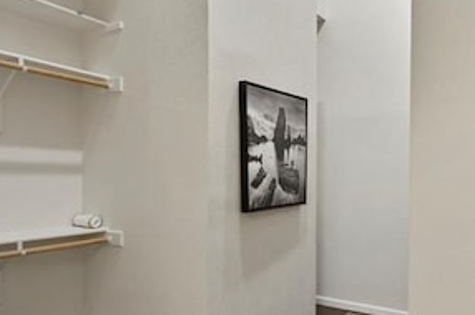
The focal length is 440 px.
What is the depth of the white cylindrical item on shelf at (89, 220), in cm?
258.8
